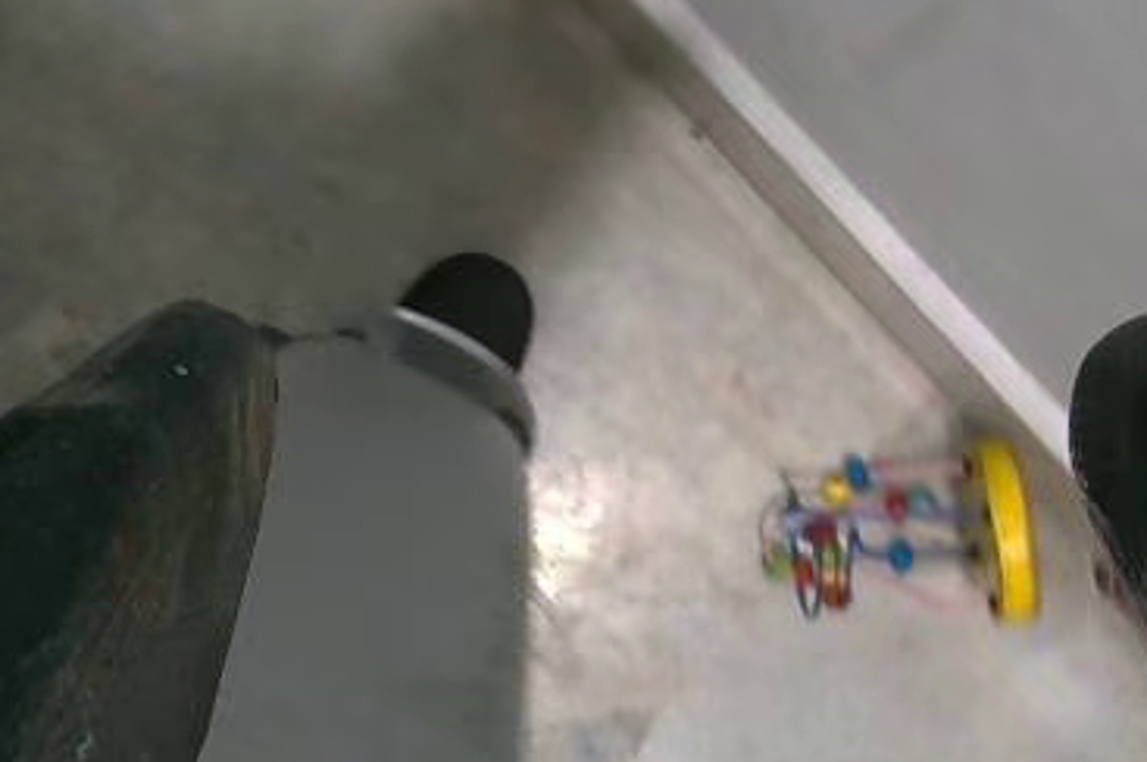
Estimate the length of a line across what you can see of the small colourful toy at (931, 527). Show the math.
Actual size ≈ 13.7 cm
Endpoints: (761, 527), (1036, 527)
Apparent size = 1036 - 761 = 275 px
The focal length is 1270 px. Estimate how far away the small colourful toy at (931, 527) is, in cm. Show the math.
Depth = focal length · actual size / apparent size = 1270 · 13.7 / 275 = 63.3 cm
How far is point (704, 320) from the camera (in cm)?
65.1
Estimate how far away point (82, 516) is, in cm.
6.7
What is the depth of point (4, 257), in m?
0.635
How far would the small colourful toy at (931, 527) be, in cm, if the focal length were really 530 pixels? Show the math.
Depth = focal length · actual size / apparent size = 530 · 13.7 / 275 = 26.4 cm
